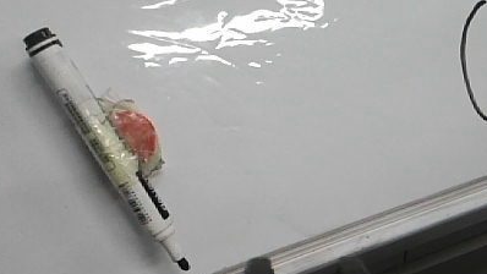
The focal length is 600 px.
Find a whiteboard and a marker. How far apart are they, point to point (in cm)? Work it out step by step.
Whiteboard: at (278, 9), depth ≈ 33.3 cm
Marker: at (53, 64), depth ≈ 27.8 cm
Offset across the image ≈ 10.7 cm
Depth offset = 33.3 − 27.8 = 5.5 cm
Distance = √(offset across the image² + depth offset²) = √(10.7² + 5.5²) = 12.0 cm
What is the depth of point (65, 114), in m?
0.305
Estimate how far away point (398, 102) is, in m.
0.361
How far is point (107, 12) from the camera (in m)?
0.305
